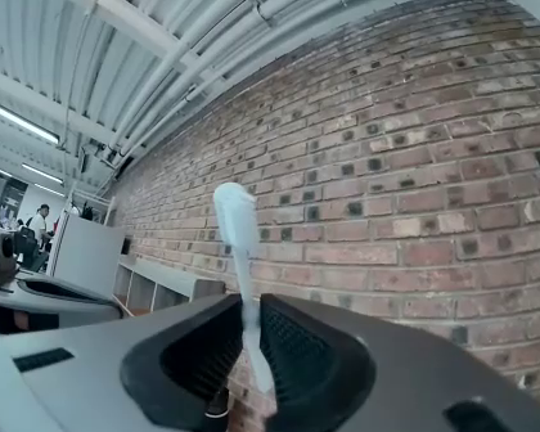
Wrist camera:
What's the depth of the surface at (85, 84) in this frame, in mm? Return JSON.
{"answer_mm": 1317}
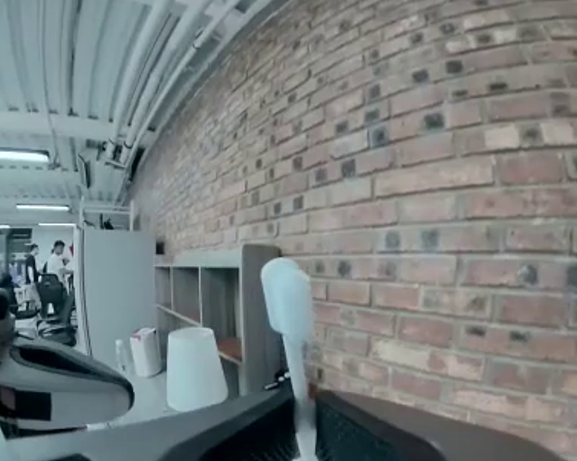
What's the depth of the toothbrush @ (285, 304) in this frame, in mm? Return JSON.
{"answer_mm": 82}
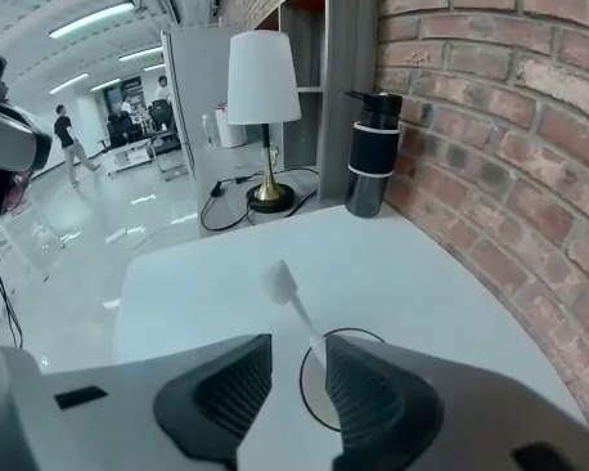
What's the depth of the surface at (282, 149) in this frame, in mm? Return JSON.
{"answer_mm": 650}
